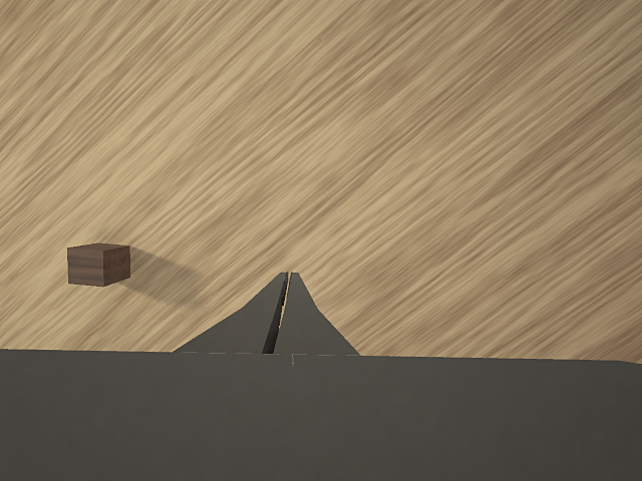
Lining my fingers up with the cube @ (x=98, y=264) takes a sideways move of 125 millimeters to the left.
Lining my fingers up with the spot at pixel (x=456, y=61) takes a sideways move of 99 millimeters to the right.
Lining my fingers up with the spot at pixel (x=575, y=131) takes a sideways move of 174 millimeters to the right.
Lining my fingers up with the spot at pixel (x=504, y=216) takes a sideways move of 135 millimeters to the right.
